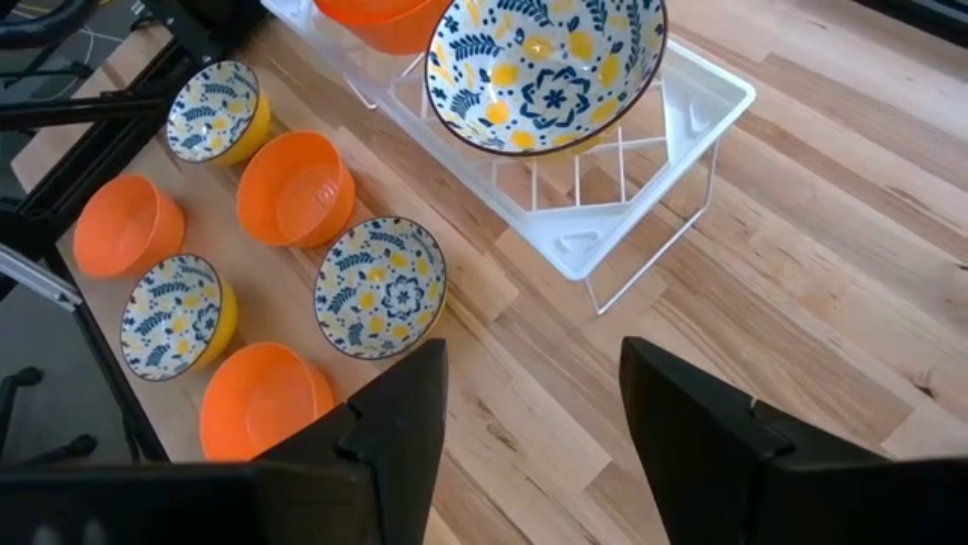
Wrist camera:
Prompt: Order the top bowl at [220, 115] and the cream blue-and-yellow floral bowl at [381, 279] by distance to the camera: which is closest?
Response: the cream blue-and-yellow floral bowl

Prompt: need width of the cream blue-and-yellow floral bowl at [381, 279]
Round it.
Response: 4in

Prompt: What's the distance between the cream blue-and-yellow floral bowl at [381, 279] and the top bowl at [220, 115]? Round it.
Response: 12in

